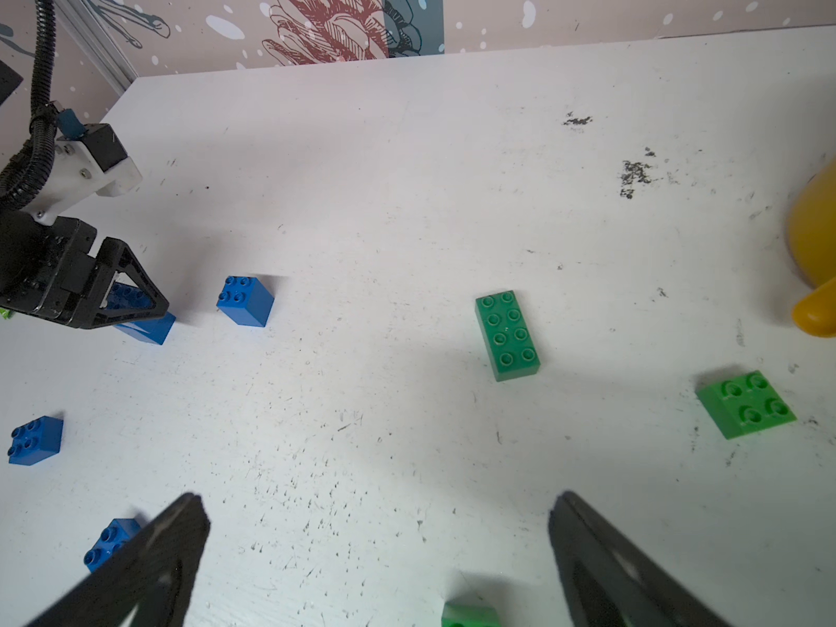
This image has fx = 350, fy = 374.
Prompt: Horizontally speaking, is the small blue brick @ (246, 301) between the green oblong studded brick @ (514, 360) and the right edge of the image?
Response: No.

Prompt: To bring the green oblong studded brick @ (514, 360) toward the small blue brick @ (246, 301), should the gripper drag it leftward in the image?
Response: Yes.

